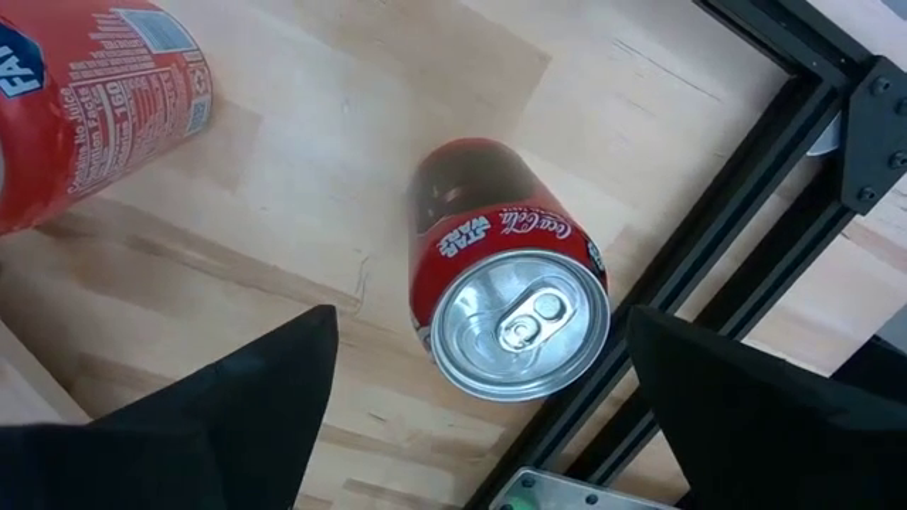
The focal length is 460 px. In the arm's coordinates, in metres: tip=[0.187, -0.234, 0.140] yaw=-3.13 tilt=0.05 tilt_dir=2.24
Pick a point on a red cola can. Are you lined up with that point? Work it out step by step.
Red cola can: at (508, 281)
Going straight down, the gripper lands at: (485, 285)
Gap right in the picture ≈ 0.006 m
Gap up in the picture ≈ 0.001 m
Picture right, in the arm's axes = (cos(yaw), sin(yaw)) = (cos(-3.13), sin(-3.13)) = (-1.000, -0.012)
Picture up, in the arm's axes = (-sin(yaw), cos(yaw)) = (0.012, -1.000)
Move = gap right × picture right + gap up × picture up = 0.006 × (-1.000, -0.012) + 0.001 × (0.012, -1.000) = (-0.006, -0.001) m
New position = tip + move = (0.187, -0.234) + (-0.006, -0.001) = (0.181, -0.235) m
Length of the move = √((-0.006)² + (-0.001)²) = 0.006 m
Lined up (within 0.02 m)? 0.006 < 0.02, so yes
